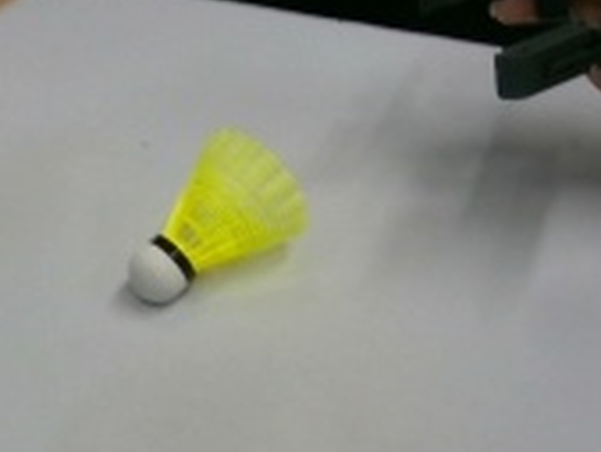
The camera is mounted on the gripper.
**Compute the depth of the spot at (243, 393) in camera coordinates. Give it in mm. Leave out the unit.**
310

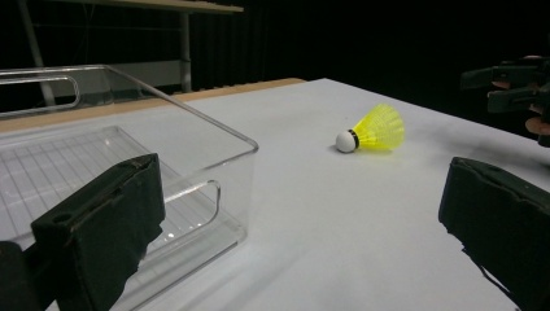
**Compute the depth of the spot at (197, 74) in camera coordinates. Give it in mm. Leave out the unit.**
2440

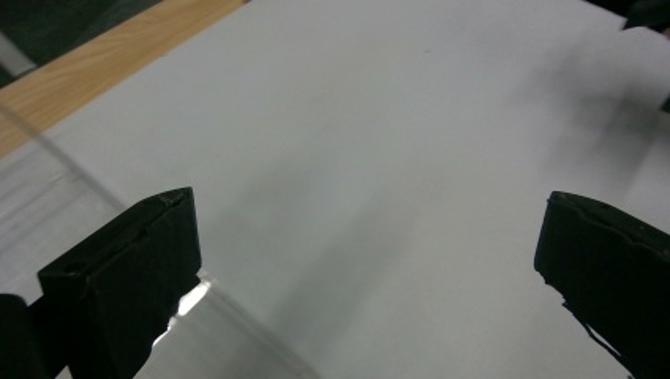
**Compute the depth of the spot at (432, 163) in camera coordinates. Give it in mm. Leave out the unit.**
299

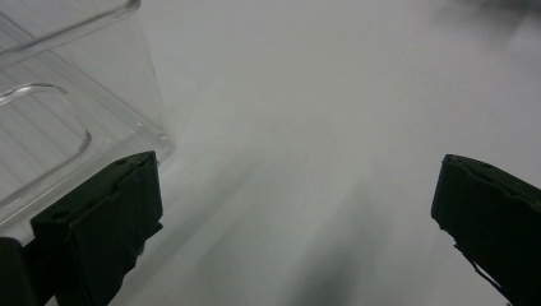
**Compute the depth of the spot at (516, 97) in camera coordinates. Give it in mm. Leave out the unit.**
209

